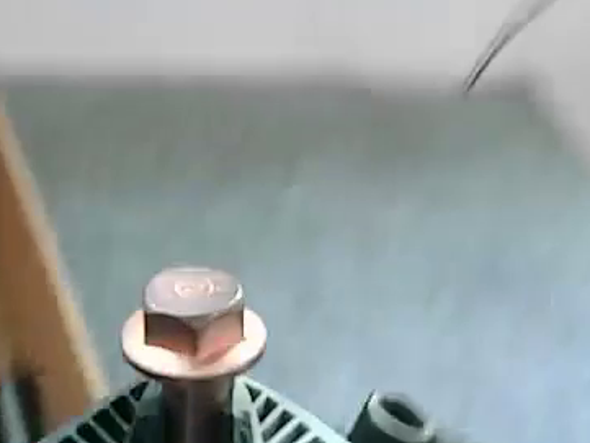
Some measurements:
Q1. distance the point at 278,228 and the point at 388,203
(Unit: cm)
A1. Going straight from the point at 278,228 to the point at 388,203 covers 12 centimetres.

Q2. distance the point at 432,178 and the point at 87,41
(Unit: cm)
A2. Going straight from the point at 432,178 to the point at 87,41 covers 30 centimetres.

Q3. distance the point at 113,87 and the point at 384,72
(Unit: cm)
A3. Going straight from the point at 113,87 to the point at 384,72 covers 23 centimetres.

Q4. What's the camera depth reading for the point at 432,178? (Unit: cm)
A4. In this image, the depth of the point at 432,178 is roughly 62 centimetres.

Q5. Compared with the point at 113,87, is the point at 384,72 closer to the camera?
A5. No

